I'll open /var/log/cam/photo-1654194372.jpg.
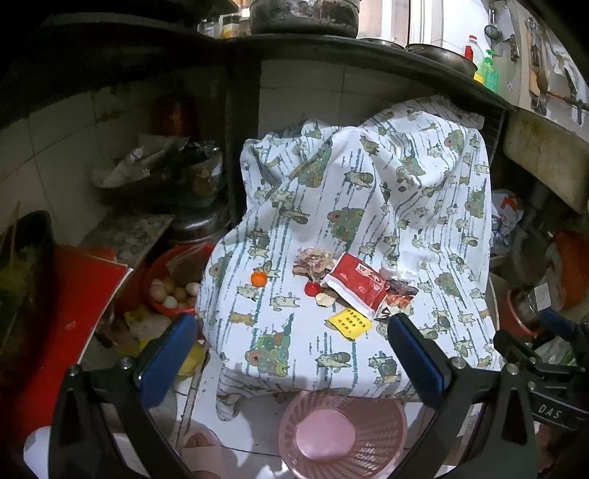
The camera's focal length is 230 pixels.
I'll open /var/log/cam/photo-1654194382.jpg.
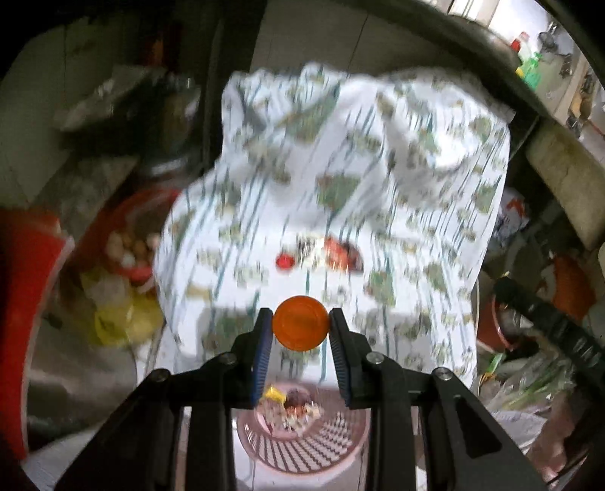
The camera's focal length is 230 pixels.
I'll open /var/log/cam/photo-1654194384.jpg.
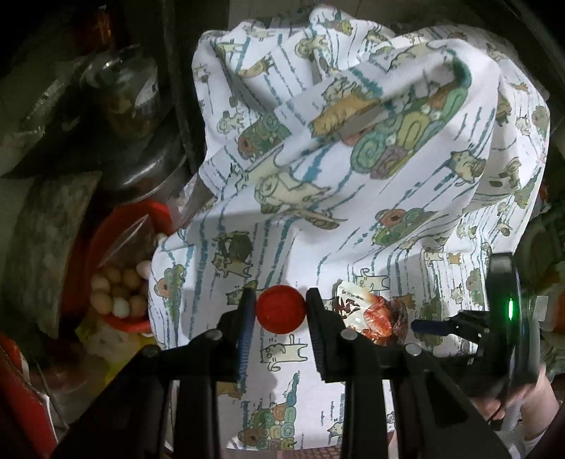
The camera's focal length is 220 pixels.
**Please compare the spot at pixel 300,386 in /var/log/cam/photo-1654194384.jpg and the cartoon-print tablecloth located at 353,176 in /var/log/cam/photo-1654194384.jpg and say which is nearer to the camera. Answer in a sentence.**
From the camera's viewpoint, the closer of the spot at pixel 300,386 in /var/log/cam/photo-1654194384.jpg and the cartoon-print tablecloth located at 353,176 in /var/log/cam/photo-1654194384.jpg is the cartoon-print tablecloth located at 353,176 in /var/log/cam/photo-1654194384.jpg.

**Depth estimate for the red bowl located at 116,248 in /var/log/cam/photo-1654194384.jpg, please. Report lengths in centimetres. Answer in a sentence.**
The camera is separated from the red bowl located at 116,248 in /var/log/cam/photo-1654194384.jpg by 26 cm.

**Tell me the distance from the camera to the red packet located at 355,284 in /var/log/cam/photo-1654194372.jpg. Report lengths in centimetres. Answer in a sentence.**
From the lens, the red packet located at 355,284 in /var/log/cam/photo-1654194372.jpg is about 38 cm away.

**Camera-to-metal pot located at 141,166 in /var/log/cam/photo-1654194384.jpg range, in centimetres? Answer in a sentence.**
The metal pot located at 141,166 in /var/log/cam/photo-1654194384.jpg is at a depth of 31 cm.

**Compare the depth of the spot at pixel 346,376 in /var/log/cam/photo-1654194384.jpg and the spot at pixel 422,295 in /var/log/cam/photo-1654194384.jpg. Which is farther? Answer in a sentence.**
Of the two, the spot at pixel 346,376 in /var/log/cam/photo-1654194384.jpg and the spot at pixel 422,295 in /var/log/cam/photo-1654194384.jpg, the farther is the spot at pixel 422,295 in /var/log/cam/photo-1654194384.jpg.

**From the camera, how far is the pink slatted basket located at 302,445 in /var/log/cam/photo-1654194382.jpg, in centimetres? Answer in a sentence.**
From where the picture was taken, the pink slatted basket located at 302,445 in /var/log/cam/photo-1654194382.jpg is about 41 cm away.

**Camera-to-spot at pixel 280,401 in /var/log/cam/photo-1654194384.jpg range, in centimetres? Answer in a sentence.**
The camera is separated from the spot at pixel 280,401 in /var/log/cam/photo-1654194384.jpg by 19 cm.

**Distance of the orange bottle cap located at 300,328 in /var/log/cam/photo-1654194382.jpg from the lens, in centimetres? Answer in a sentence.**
The camera depth at the orange bottle cap located at 300,328 in /var/log/cam/photo-1654194382.jpg is 12 cm.

